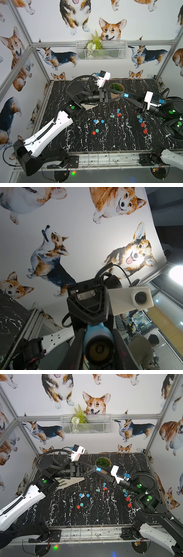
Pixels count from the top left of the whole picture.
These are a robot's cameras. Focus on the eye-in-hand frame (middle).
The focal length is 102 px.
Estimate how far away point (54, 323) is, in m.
0.759
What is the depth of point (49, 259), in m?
0.596
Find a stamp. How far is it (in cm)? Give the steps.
Pixel: (99, 339)
Opposite edges: (83, 342), (113, 344)
Size in pixels = √((113 − 83)² + (344 − 342)²) = 30 px
True size ≈ 2.2 cm
Depth = focal length × true size / size in pixels = 102 × 2.2 / 30 = 7.5 cm
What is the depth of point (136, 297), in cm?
19.4
